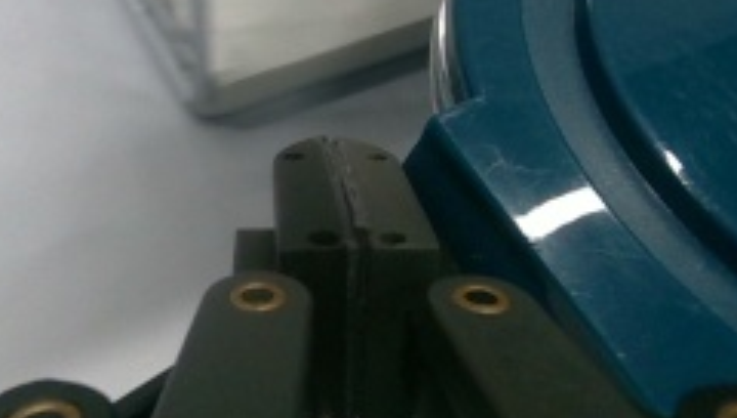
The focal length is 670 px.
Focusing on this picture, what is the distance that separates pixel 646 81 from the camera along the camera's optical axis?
10.6cm

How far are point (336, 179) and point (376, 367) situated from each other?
0.030 meters

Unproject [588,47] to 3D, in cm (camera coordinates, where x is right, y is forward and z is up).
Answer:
(3.4, 11.0, 2.5)

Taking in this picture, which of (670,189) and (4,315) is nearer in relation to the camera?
(670,189)

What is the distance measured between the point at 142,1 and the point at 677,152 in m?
0.138

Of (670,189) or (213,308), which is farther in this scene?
(670,189)

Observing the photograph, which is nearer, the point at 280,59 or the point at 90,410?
the point at 90,410

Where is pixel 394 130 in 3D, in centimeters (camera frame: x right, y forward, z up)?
(0.6, 17.6, 2.0)

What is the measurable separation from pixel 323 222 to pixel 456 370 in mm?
29

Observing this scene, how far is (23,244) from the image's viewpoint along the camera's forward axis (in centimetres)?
14.0

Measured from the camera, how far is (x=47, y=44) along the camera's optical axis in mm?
172

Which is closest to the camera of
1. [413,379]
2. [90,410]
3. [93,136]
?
[90,410]

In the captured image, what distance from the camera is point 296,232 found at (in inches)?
3.47

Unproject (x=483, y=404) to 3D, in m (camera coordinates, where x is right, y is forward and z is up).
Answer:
(0.011, 0.064, -0.018)

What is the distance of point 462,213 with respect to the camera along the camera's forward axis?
0.097 metres

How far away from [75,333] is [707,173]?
11.7 cm

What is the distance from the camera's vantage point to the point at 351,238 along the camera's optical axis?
87 millimetres

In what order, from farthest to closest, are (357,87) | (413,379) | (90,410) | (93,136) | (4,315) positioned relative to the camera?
(357,87), (93,136), (4,315), (413,379), (90,410)

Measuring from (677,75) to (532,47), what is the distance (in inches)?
0.86

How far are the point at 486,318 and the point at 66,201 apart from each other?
11.1 cm

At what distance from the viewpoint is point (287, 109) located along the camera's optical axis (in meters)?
0.174

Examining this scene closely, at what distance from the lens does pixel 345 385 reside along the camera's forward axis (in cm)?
8.7

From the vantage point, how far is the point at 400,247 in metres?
0.085
